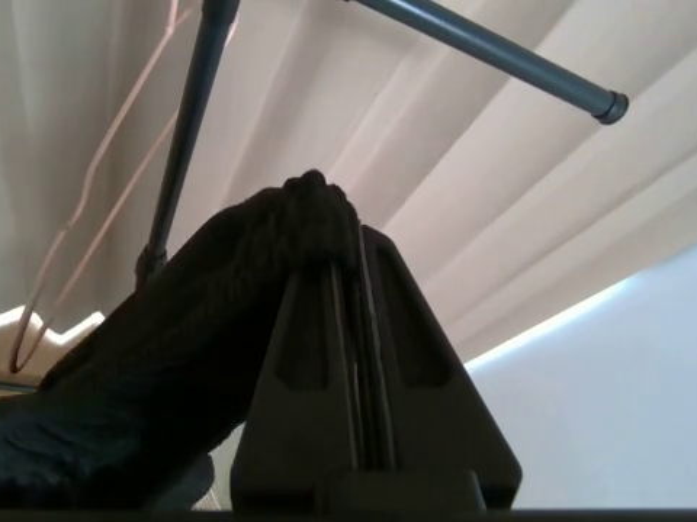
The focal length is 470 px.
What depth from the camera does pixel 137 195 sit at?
0.81m

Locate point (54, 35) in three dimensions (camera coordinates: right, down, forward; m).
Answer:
(-0.362, -0.279, 0.546)

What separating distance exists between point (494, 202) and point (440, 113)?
236 millimetres

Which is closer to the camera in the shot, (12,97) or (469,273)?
(12,97)

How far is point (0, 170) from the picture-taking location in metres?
0.75

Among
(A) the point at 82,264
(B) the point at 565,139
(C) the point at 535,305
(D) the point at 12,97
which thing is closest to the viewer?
(D) the point at 12,97

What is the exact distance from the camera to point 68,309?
1137 mm

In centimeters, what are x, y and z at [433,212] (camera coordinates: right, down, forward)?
(15.8, -9.1, 89.6)

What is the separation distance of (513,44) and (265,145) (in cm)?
48.5

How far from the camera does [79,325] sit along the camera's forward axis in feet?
4.06

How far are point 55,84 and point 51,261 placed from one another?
1.640 feet

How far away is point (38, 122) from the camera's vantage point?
640 millimetres

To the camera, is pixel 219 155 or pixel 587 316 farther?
pixel 587 316

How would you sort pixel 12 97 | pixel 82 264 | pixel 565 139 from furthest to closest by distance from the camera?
1. pixel 82 264
2. pixel 565 139
3. pixel 12 97

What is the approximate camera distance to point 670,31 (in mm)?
583

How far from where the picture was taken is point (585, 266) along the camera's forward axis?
103.1cm

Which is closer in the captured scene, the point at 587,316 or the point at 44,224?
the point at 44,224

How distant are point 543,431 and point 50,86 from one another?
1.31 meters

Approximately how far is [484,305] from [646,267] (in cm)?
34.7

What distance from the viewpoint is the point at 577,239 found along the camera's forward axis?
0.95 metres

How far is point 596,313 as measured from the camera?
116.6 centimetres

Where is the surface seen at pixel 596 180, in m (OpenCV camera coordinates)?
(0.409, -0.134, 0.810)

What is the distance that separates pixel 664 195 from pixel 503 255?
0.29m
